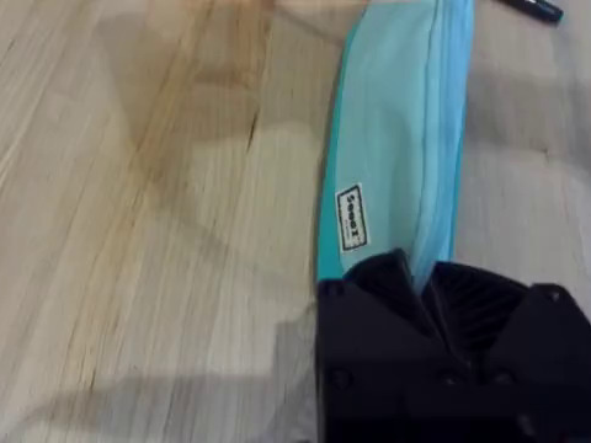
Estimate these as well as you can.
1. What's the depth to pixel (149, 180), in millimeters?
282 mm
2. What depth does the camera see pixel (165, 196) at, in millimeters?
278 mm
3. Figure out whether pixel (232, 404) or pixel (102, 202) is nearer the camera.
Pixel (232, 404)
